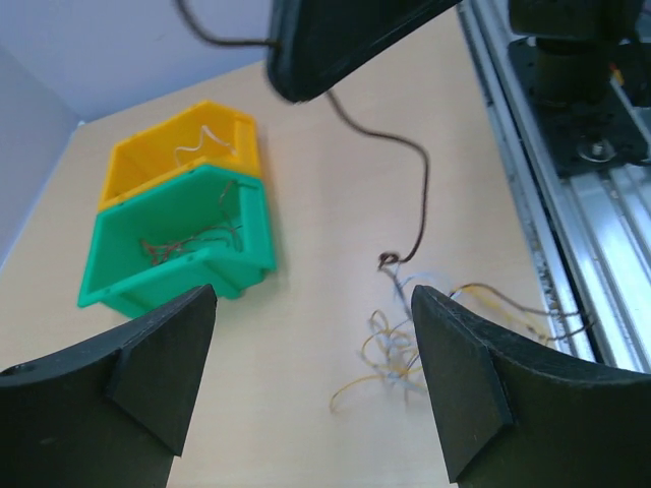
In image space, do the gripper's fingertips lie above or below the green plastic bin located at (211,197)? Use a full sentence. In the camera image, the gripper's fingertips are below the green plastic bin located at (211,197).
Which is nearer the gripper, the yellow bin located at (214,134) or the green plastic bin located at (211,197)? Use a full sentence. Of the green plastic bin located at (211,197) and the yellow bin located at (214,134), the fingers are closer to the green plastic bin.
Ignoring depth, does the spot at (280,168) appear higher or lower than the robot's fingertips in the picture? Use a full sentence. The spot at (280,168) is higher in the picture.
